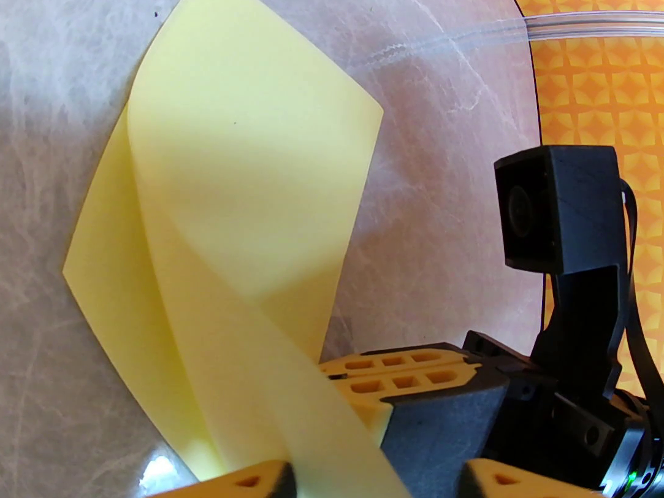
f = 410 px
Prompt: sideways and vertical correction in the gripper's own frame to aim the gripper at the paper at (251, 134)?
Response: Left: 2.7cm; up: 6.6cm.

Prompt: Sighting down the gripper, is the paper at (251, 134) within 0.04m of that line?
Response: No.

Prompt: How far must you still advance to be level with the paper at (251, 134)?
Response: 6.4cm.

